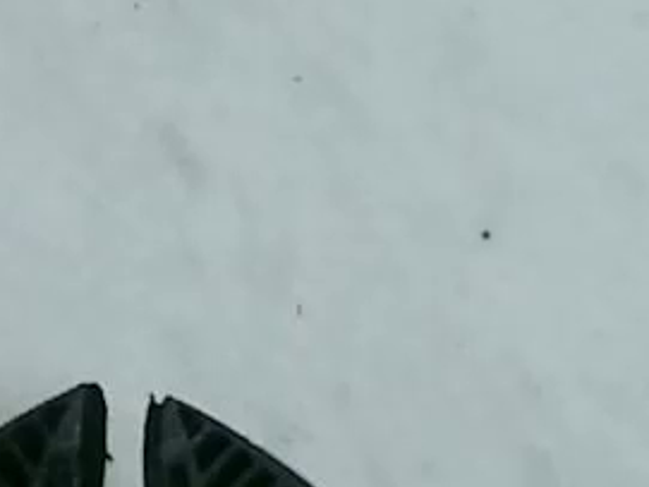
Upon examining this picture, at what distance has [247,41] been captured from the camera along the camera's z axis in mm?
170

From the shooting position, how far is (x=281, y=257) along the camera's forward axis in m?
0.16

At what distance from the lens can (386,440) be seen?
0.15m

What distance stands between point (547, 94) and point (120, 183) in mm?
64

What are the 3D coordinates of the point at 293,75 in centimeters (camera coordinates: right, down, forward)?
(-0.5, -2.6, 16.8)

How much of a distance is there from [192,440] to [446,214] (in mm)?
56

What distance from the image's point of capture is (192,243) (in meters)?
0.16

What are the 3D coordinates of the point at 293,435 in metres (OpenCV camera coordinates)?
(-0.004, 0.027, 0.154)

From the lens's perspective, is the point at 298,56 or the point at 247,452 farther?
the point at 298,56

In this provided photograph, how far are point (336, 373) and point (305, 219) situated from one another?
23 millimetres

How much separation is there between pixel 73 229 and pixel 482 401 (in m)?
0.07

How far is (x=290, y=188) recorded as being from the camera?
6.43 inches

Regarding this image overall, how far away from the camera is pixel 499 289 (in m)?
0.16

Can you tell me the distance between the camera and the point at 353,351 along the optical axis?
0.16 m

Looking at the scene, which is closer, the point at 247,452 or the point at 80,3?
the point at 247,452

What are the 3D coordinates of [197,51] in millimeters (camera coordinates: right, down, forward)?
(-20, -30, 170)

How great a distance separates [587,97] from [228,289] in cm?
5.9

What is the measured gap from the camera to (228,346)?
0.516 feet

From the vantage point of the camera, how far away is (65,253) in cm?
16.2
